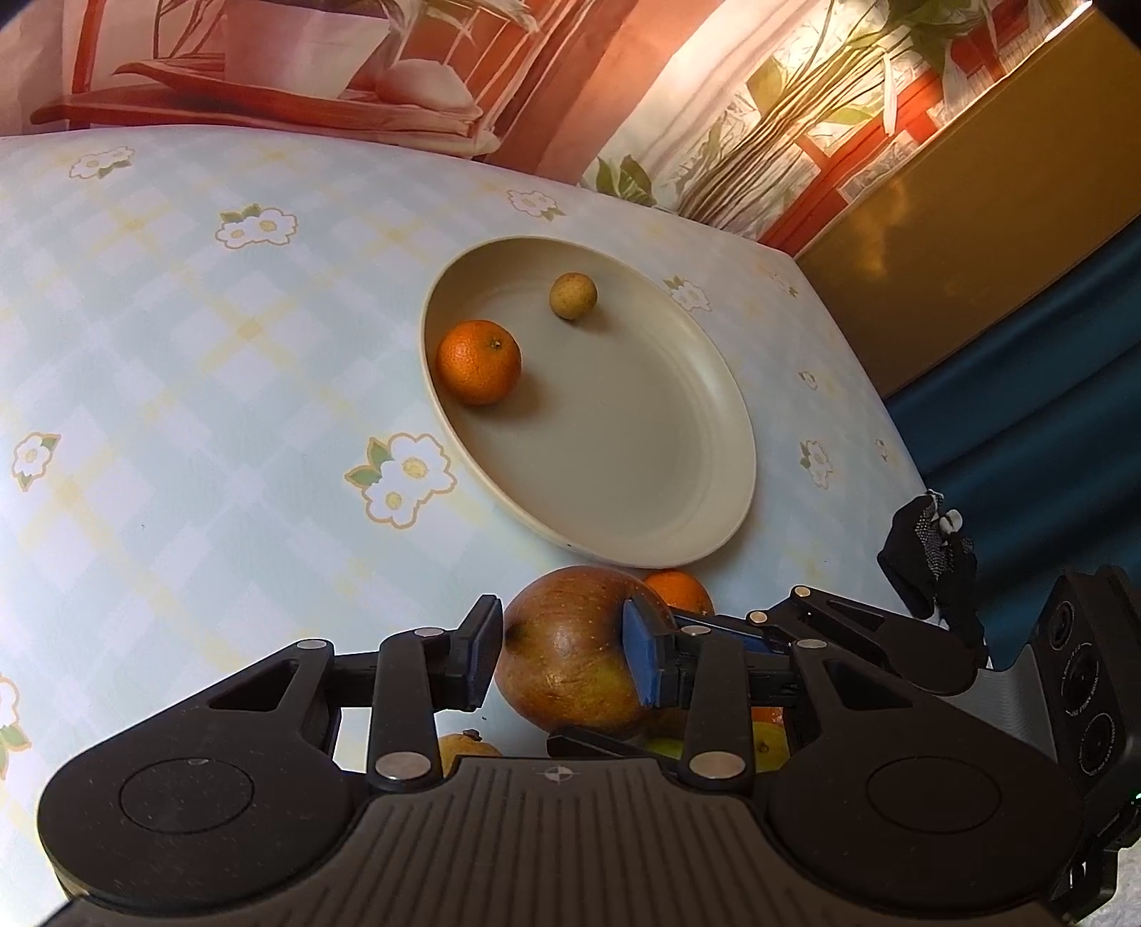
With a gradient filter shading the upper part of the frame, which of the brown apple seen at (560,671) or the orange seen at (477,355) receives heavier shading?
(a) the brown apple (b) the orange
(b)

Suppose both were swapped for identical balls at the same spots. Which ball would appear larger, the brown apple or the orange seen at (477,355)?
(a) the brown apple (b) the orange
(a)

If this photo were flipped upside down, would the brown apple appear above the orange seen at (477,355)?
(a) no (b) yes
(b)

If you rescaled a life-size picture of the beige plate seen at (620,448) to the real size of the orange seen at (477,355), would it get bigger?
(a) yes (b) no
(b)

